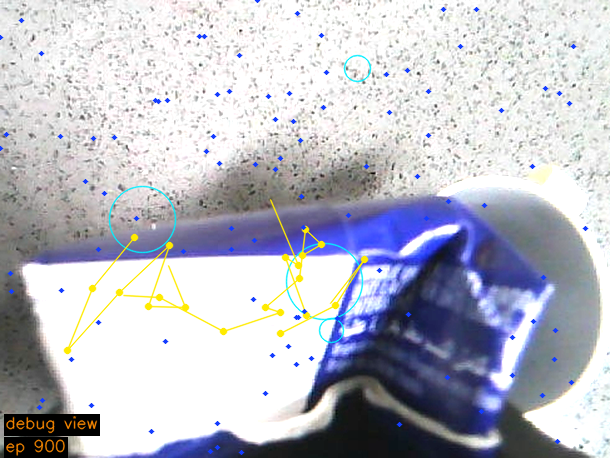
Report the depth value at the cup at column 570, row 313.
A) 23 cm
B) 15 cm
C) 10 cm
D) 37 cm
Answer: A) 23 cm
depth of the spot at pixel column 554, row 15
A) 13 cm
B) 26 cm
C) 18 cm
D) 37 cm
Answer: D) 37 cm
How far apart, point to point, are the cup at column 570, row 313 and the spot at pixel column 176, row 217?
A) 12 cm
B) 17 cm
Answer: B) 17 cm
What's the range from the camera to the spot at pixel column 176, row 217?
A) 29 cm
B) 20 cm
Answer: A) 29 cm
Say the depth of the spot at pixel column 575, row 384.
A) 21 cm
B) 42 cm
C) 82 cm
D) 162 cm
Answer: A) 21 cm
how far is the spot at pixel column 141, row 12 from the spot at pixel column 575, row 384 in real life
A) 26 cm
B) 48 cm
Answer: A) 26 cm
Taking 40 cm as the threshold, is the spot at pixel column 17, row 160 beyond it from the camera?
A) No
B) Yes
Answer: A) No
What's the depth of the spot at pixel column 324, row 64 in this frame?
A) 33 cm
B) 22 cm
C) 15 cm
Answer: A) 33 cm
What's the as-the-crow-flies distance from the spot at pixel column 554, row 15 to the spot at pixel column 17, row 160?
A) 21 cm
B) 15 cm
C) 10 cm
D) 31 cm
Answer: D) 31 cm
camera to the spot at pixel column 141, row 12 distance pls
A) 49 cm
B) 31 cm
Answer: B) 31 cm
